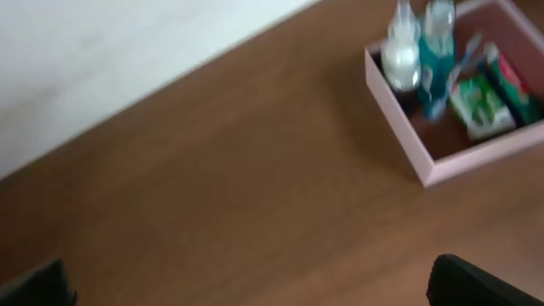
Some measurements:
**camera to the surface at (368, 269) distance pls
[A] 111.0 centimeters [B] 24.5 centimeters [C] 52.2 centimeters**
[C]

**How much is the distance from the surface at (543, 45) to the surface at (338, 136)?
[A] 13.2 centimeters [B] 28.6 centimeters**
[B]

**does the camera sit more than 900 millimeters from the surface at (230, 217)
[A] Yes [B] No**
[B]

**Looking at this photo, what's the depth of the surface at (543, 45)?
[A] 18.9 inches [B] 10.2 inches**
[A]

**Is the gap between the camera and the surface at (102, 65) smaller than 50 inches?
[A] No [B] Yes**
[B]

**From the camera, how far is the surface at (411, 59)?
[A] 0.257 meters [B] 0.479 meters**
[B]

